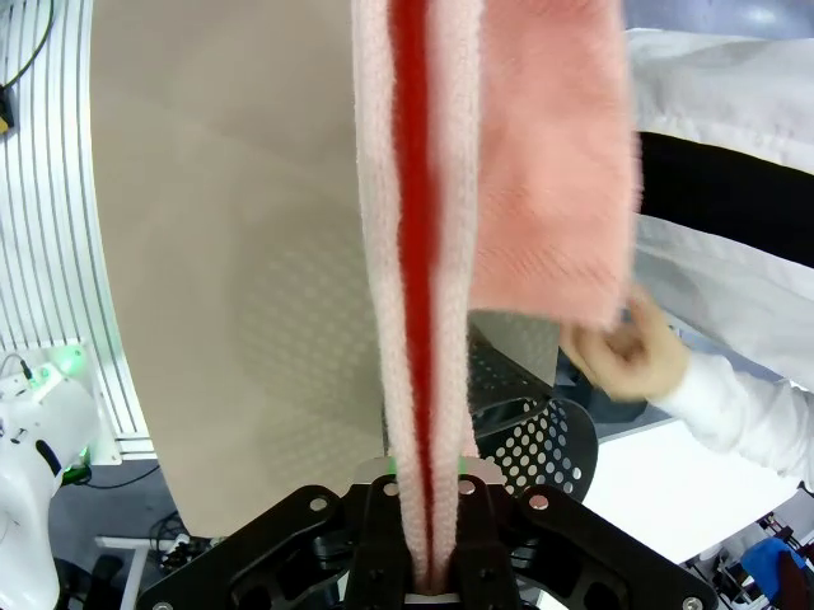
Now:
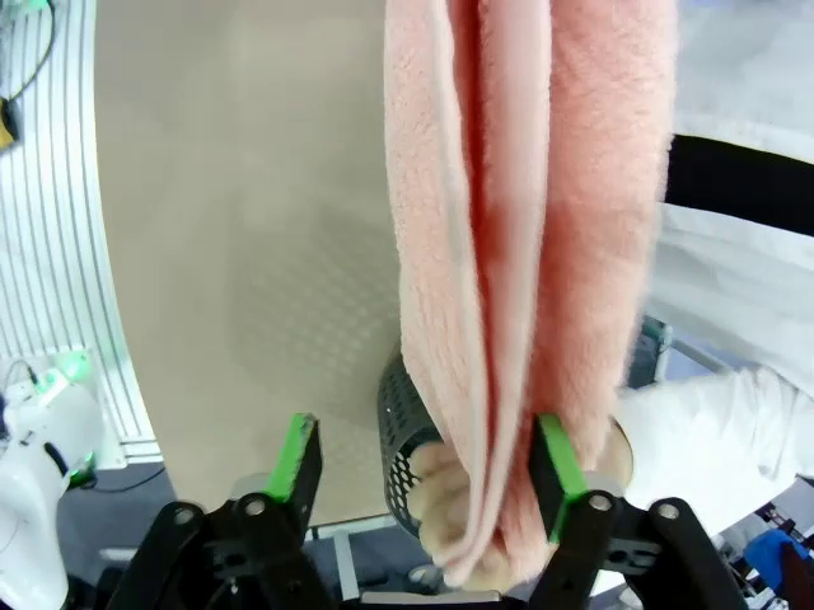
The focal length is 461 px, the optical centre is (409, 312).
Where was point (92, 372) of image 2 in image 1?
[87, 367]
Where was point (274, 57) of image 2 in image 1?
[279, 43]
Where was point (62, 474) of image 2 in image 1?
[54, 473]
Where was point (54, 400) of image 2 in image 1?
[47, 396]
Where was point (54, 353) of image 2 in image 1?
[48, 347]
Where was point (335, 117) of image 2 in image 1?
[343, 107]
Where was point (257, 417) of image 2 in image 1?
[255, 419]
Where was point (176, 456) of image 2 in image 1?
[171, 454]
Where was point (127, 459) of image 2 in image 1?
[122, 456]
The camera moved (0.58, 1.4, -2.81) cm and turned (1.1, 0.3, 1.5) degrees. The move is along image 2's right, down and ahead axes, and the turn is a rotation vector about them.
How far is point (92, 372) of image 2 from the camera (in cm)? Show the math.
In image 1: (87, 367)
Lens distortion: too large to triangulate
Depth ~ 65.1 cm
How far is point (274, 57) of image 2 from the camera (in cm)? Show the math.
In image 1: (279, 43)
Lens distortion: too large to triangulate
Depth ~ 46.9 cm
